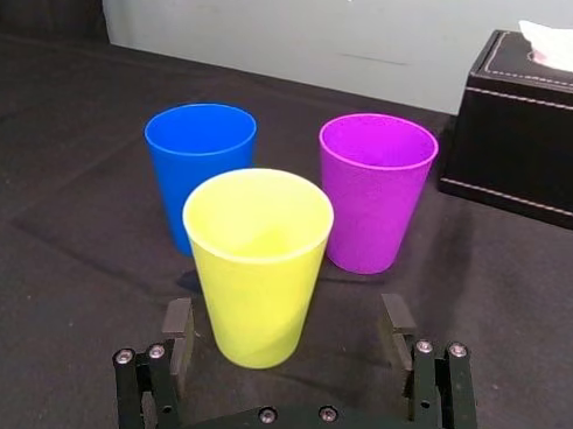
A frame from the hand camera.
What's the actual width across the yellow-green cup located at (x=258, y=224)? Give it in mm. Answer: My estimate is 54 mm.
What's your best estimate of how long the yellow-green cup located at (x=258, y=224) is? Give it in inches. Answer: 3.6 in or so.
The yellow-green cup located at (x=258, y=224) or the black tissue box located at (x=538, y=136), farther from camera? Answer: Farther: the black tissue box
